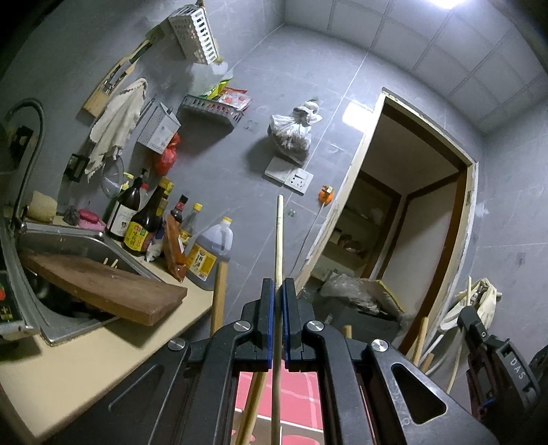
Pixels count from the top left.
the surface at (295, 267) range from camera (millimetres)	764
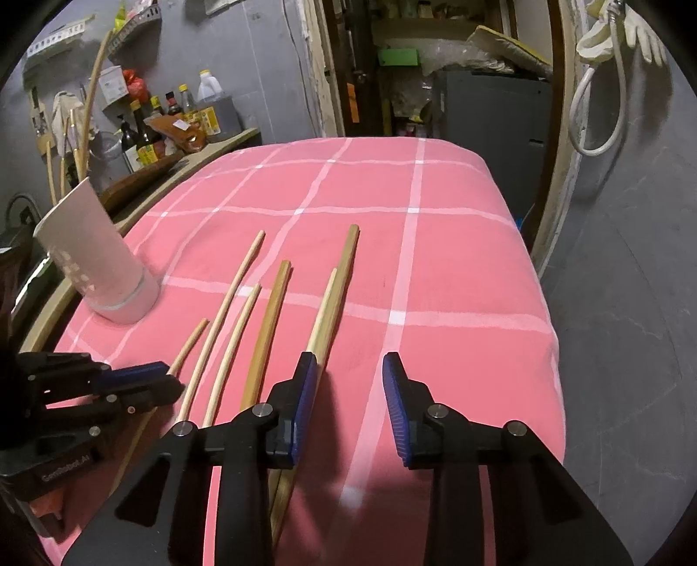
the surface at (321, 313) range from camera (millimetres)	163
